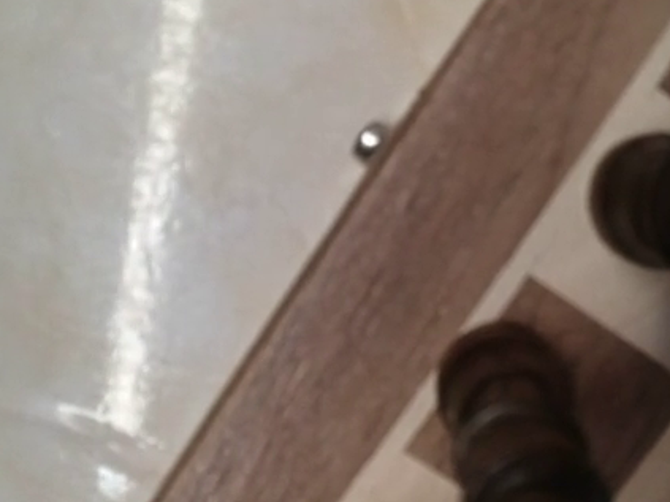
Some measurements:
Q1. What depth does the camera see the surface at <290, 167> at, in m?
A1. 0.13m

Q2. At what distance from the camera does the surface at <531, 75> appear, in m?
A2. 0.11m

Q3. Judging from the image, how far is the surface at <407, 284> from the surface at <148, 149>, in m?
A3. 0.05m

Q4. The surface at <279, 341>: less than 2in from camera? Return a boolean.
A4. false

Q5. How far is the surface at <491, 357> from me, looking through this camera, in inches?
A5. 4in

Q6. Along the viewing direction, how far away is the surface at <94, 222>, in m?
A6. 0.14m

